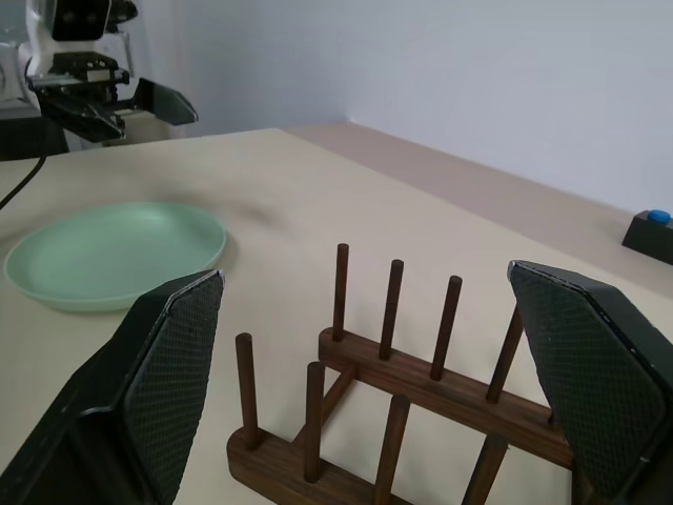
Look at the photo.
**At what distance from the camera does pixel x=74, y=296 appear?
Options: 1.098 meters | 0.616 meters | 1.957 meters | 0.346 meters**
0.346 meters

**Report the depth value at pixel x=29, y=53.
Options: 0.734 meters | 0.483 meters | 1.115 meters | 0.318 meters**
0.318 meters

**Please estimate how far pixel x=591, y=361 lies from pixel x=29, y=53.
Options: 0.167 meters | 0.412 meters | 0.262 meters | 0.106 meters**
0.412 meters

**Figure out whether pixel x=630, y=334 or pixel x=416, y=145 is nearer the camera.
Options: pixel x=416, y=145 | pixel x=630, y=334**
pixel x=630, y=334

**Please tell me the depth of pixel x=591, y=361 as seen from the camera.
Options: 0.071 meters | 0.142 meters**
0.071 meters

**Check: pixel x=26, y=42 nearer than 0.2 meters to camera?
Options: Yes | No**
No

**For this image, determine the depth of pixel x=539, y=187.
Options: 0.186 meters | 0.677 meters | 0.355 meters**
0.677 meters

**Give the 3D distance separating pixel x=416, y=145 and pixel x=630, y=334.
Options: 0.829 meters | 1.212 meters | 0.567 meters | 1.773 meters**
0.829 meters

